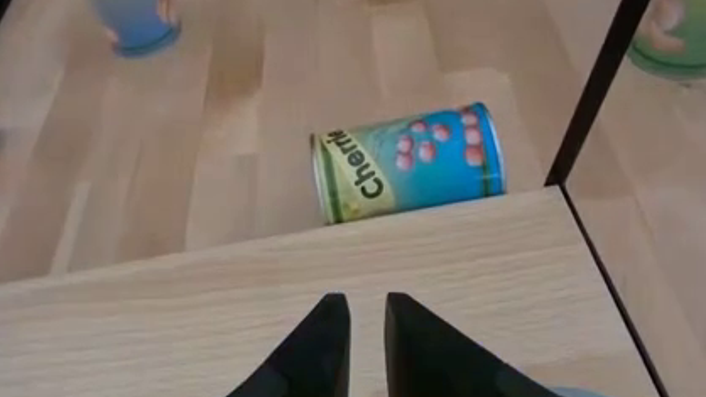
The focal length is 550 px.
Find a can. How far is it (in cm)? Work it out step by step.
Pixel: (421, 161)
Opposite edges: (316, 178), (498, 147)
Span in the image = √((498 - 316)² + (178 - 147)²) = 185 px
Actual span ≈ 9.7 cm
Distance from the camera = focal length · actual span / span in the image = 550 · 9.7 / 185 = 28.8 cm
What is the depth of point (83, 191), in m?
0.40
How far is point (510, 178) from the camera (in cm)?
34.8
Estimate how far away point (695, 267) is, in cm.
29.3
